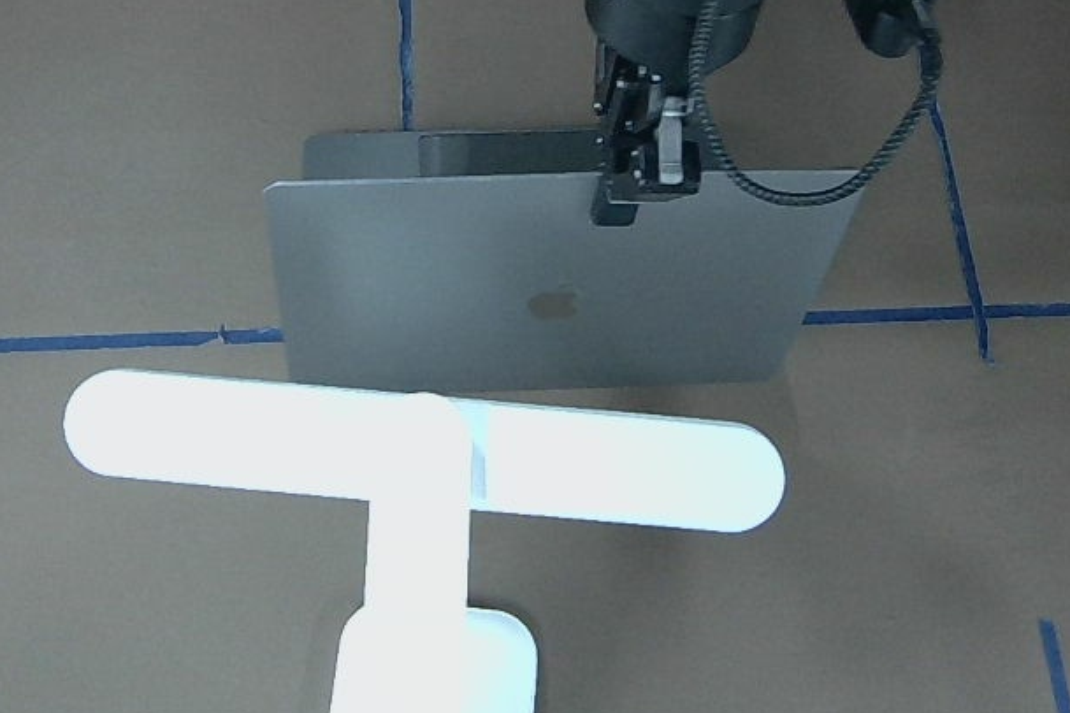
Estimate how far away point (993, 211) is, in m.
0.890
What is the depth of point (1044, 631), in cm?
77.1
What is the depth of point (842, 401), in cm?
82.7
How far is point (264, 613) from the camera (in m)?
0.755
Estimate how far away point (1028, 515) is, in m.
0.806
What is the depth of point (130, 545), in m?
0.774
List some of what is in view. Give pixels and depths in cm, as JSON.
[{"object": "white desk lamp", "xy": [433, 706], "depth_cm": 41.6}]
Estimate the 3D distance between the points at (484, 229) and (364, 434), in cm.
17.6
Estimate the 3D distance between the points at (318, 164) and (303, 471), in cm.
43.8
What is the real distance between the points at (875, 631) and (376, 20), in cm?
55.2
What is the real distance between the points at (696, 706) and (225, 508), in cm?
32.0
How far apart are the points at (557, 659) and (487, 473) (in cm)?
34.1
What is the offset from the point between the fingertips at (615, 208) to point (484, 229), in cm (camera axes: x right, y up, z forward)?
-6.8, -1.1, -0.3
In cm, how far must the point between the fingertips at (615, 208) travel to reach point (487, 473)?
19.9
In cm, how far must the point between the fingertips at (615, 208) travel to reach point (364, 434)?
21.1
